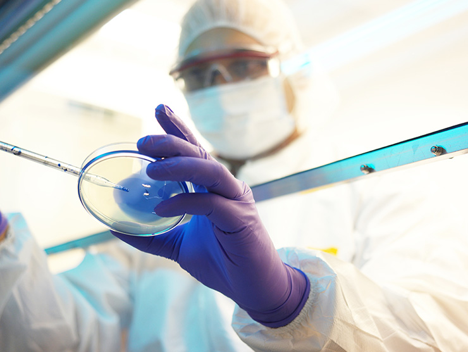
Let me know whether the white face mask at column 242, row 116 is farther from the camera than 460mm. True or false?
True
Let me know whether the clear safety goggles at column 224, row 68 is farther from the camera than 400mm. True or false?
True
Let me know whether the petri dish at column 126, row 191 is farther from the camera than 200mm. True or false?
True
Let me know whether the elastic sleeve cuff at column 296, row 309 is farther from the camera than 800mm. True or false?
False
